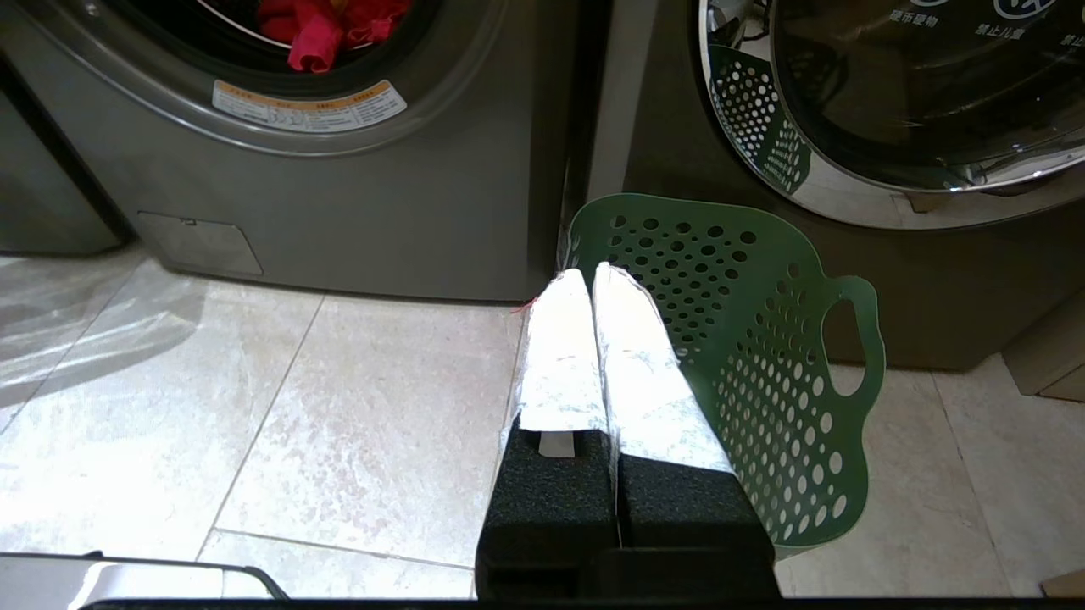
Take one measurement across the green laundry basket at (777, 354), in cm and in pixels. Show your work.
Real size ≈ 35.4 cm
Endpoints: (663, 198), (867, 478)
Apparent size = sqrt((867 - 663)^2 + (478 - 198)^2) = 346 px
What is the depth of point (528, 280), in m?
0.884
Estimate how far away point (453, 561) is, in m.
0.687
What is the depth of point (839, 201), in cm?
61.5
